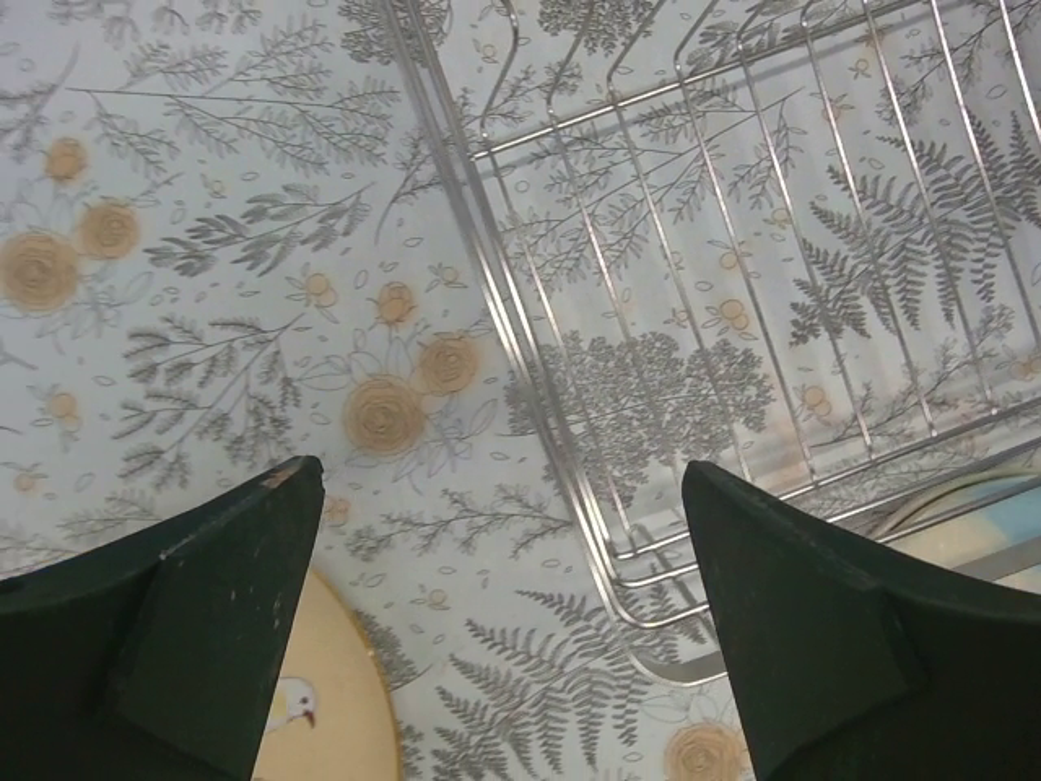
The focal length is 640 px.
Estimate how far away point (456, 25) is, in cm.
30.5
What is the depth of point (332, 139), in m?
0.31
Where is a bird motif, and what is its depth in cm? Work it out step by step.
Position in the image: (295, 700)
Opposite edges: (291, 677), (291, 721)
Span in pixels = 721 - 677 = 44 px
True span ~ 2.2 cm
Depth = focal length * true span / span in pixels = 640 * 2.2 / 44 = 32.0 cm
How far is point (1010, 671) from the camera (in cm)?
5.3
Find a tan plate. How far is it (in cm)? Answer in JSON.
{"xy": [331, 719], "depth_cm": 30.6}
